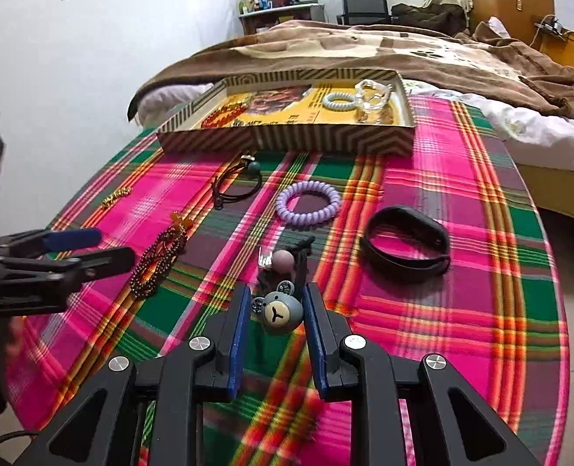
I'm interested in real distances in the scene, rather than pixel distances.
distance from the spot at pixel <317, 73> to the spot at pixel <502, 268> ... 41.6 centimeters.
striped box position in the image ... <289, 139>
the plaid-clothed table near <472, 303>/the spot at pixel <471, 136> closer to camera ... The plaid-clothed table near <472, 303>.
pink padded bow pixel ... No pink padded bow in view.
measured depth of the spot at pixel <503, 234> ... 16.9 centimeters.
